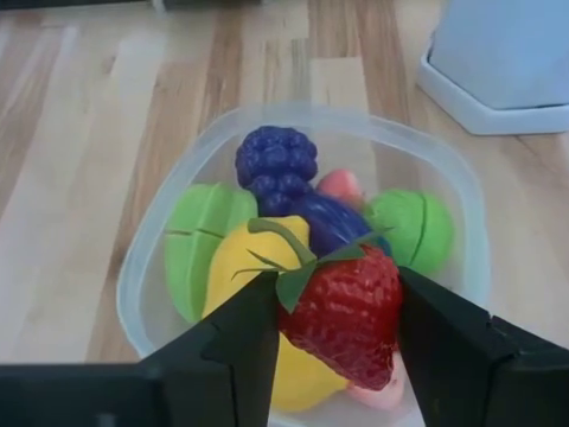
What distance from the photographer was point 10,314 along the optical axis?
23.7 centimetres

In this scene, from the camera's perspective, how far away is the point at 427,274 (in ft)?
0.619

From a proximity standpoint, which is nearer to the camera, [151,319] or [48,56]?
[151,319]

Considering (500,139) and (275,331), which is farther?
(500,139)

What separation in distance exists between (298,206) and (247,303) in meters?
0.119

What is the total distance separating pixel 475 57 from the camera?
232mm

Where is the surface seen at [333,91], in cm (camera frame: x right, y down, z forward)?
(4.0, -9.7, 30.6)

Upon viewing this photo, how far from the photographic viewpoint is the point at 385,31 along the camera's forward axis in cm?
33.7

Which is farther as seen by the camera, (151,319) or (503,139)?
(503,139)

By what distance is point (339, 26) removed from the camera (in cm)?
34.5

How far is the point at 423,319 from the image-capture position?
8.0cm

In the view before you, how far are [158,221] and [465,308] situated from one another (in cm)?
16.9

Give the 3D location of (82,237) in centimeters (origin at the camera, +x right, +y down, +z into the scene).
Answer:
(-13.5, 1.6, 26.0)

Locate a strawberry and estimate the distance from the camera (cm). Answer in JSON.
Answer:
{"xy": [341, 311], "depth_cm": 8.6}

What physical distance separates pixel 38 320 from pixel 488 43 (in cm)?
31.3

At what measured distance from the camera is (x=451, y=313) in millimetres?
73

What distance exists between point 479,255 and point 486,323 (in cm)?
12.9

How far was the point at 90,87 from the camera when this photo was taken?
0.334 metres
